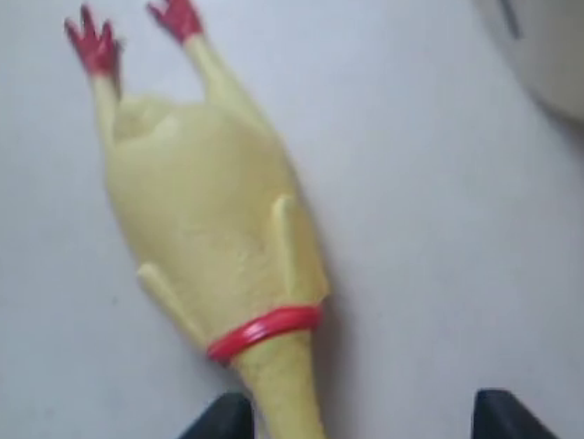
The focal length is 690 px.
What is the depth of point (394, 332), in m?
0.347
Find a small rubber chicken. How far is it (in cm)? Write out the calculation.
Position in the image: (214, 220)
Opposite edges: (184, 330), (324, 278)
Apparent size = sqrt((324 - 184)**2 + (330 - 278)**2) = 149 px
Actual size ~ 6.6 cm
Depth = focal length * actual size / apparent size = 690 * 6.6 / 149 = 30.6 cm
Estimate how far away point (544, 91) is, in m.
0.347
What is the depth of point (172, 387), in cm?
34.9
